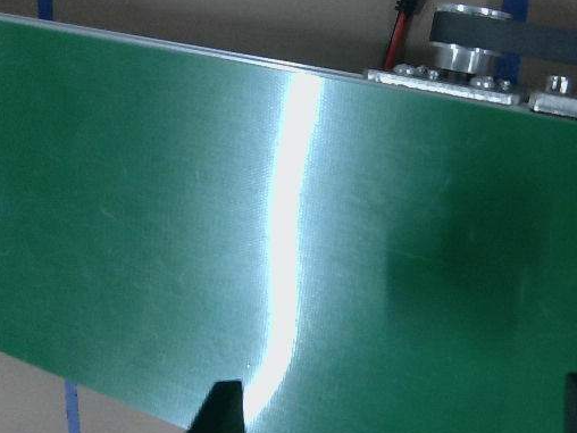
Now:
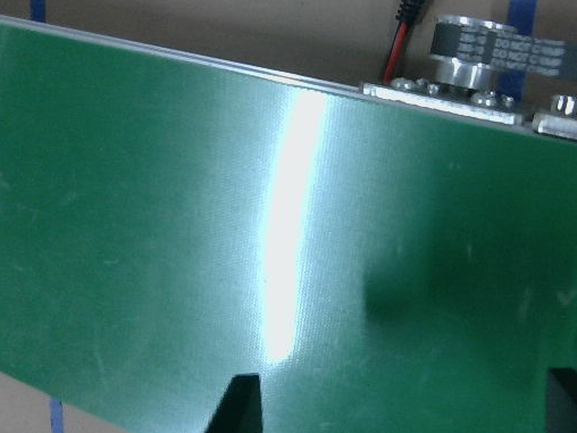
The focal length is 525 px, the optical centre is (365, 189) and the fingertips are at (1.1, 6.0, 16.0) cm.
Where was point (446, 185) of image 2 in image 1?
[447, 163]
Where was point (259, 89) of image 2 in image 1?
[259, 77]
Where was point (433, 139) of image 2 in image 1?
[434, 120]
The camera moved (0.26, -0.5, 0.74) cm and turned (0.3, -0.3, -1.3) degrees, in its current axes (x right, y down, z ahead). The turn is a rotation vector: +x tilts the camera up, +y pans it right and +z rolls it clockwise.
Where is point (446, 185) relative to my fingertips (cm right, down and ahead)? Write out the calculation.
In image 1: (447, 163)
Lens distortion: small, but there's too little parallax to triangulate reliably
Estimated depth ≈ 15.1 cm
Right of the camera = (x - centre x) · depth / focal length = (446 - 365) · 15.1 / 525 = 2.3 cm
Down from the camera = (y - centre y) · depth / focal length = (185 - 189) · 15.1 / 525 = -0.1 cm
Offset = (right, down, depth) - fingertips = (2.3, -0.1, 15.1) - (1.1, 6.0, 16.0) = (1.2, -6.1, -0.9) cm
Between the fingers? no
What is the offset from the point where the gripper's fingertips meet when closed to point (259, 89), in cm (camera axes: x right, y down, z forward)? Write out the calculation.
In image 1: (259, 77)
Lens distortion: small
With the camera's turn undone = (259, 77) rotated by (-0.3, 0.3, 1.3) degrees = (265, 78)
Shift in y = 78 - 89 = -11 px
Pixels from centre = 78 - 189 = -111 px
Depth = (focal length · move down - pixels from centre · move ahead) / shift = (525 · (-0.5) - (-111) · 0.74) / (-11) = (-262.5 - (-82.14)) / (-11) = -180.36 / (-11) = 16.4 cm
Right of the camera = (x - centre x) · depth / focal length = (259 - 365) · 16.4 / 525 = -3.3 cm
Down from the camera = (y - centre y) · depth / focal length = (89 - 189) · 16.4 / 525 = -3.1 cm
Offset = (right, down, depth) - fingertips = (-3.3, -3.1, 16.4) - (1.1, 6.0, 16.0) = (-4.4, -9.1, 0.4) cm
Between the fingers? no
